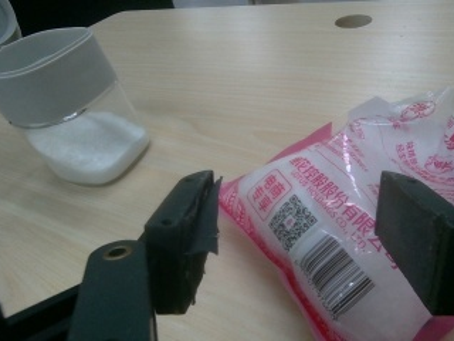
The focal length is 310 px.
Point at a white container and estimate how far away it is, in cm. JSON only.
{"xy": [46, 78], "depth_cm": 19.2}
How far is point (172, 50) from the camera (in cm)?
45.2
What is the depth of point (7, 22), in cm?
23.7
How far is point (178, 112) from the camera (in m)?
0.32
